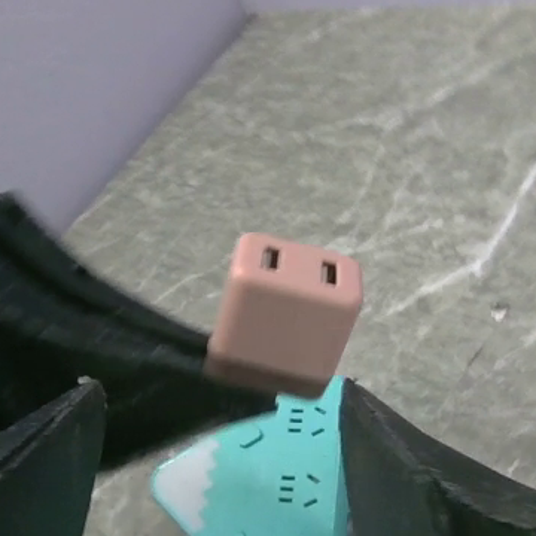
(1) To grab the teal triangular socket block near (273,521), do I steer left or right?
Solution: It's right for the teal triangular socket block near (273,521).
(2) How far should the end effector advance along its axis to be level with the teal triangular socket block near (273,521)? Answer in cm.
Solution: Something like 4.2 cm.
